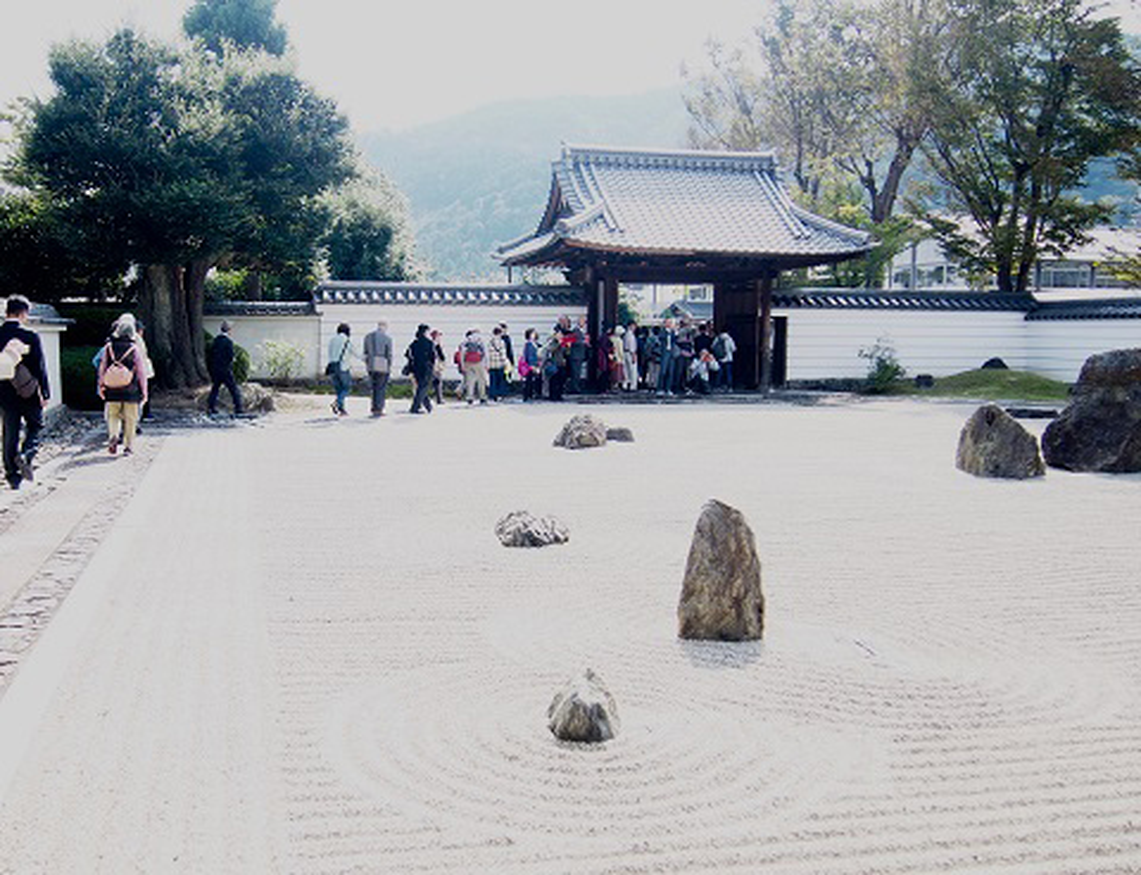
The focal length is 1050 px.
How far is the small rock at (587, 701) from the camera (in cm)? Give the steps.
Opposite edges: (586, 669), (586, 743)
Actual span ≈ 31.2 cm
Span in the image = 743 − 669 = 74 px
Distance from the camera = focal length × actual span ÷ span in the image = 1050 × 31.2 ÷ 74 = 442.7 cm
